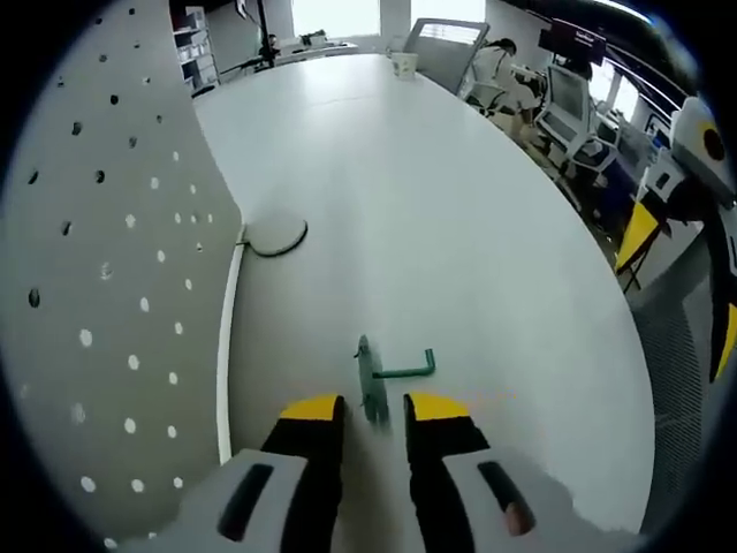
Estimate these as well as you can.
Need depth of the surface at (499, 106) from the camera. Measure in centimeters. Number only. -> 136.9
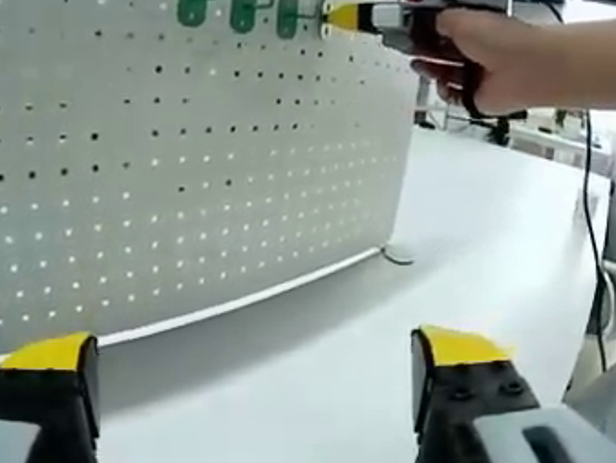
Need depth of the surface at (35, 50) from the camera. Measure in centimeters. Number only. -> 19.4
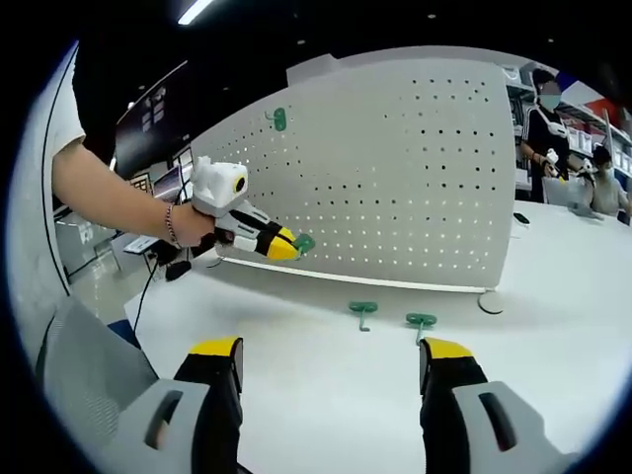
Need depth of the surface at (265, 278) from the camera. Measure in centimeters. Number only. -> 45.1
